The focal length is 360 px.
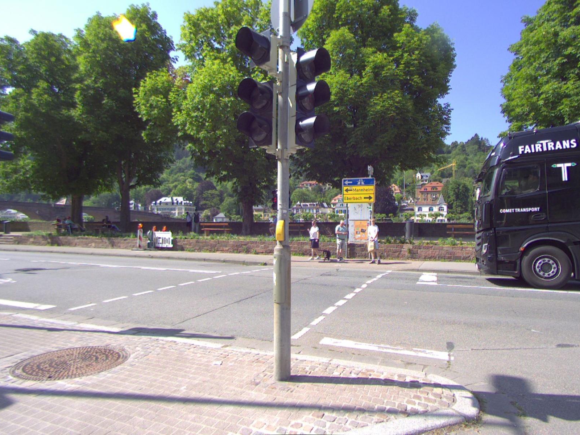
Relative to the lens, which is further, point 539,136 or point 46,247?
point 46,247

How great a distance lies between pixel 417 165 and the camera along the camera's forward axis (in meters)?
19.2

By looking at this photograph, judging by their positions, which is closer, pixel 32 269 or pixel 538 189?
pixel 538 189

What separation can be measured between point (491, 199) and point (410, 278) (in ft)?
9.39

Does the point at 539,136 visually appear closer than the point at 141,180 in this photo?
Yes

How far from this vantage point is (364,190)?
16.2 m

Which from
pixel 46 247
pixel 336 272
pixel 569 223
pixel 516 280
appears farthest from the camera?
pixel 46 247

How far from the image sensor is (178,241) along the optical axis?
20.3 meters

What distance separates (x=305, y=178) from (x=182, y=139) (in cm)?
895

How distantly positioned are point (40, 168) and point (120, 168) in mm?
5589

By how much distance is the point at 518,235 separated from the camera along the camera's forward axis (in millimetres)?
8715

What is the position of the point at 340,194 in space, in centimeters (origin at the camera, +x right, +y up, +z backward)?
(228, 101, -1614)

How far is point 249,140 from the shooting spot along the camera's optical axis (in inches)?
125

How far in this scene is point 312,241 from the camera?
52.3 ft

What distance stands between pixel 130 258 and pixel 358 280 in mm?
10255

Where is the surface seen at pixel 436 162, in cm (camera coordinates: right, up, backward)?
(783, 281, -1884)

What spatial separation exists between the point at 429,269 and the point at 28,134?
2782 cm

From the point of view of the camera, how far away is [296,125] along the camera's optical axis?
10.0 feet

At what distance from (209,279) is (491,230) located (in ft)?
24.0

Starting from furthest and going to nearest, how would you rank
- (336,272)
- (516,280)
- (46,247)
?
(46,247) > (336,272) > (516,280)

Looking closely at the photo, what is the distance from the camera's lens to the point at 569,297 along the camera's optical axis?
7012 millimetres

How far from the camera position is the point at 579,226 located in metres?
8.19

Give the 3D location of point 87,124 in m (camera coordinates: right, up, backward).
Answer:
(-13.40, 5.91, -24.25)
